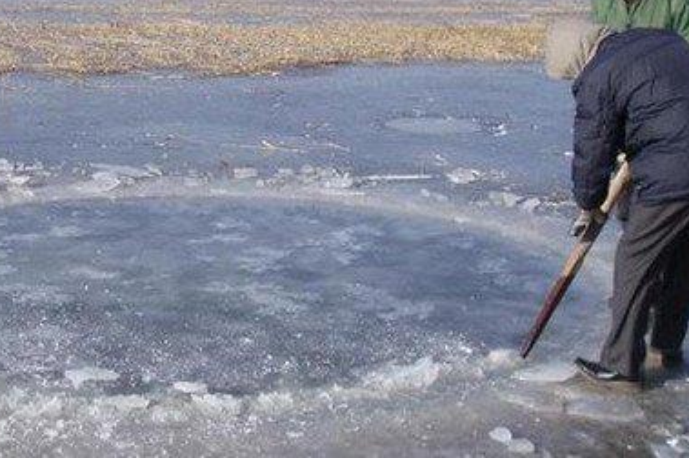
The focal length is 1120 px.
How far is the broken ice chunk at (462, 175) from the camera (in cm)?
922.7
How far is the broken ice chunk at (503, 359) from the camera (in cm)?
543.0
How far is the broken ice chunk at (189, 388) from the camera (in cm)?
498.8
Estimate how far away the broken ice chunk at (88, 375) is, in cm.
510.9
